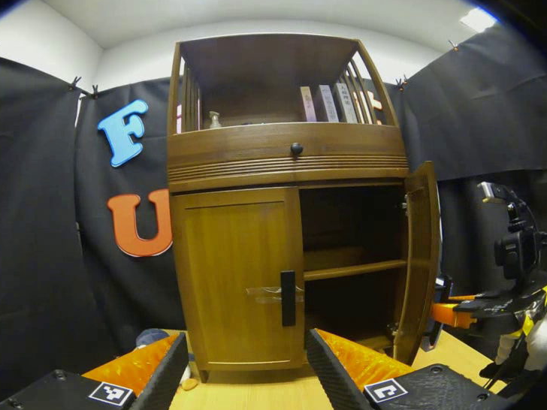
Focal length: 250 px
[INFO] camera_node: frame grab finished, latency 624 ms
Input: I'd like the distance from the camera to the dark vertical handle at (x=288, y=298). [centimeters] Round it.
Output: 45 centimetres
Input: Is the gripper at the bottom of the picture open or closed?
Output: It's open.
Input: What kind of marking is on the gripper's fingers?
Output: Each finger has a black and white square marker, like a simple printed code.
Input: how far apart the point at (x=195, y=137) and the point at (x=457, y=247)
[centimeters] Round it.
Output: 111 centimetres
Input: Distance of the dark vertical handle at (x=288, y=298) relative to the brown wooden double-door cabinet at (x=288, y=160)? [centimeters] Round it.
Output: 32 centimetres
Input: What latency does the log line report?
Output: 624 ms
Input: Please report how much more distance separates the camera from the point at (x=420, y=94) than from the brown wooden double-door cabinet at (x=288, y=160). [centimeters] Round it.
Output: 52 centimetres
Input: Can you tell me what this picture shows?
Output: A gripper with orange-padded fingers faces a brown wooden cabinet with one door open, in a room hung with black curtains that have large colourful letters on them.
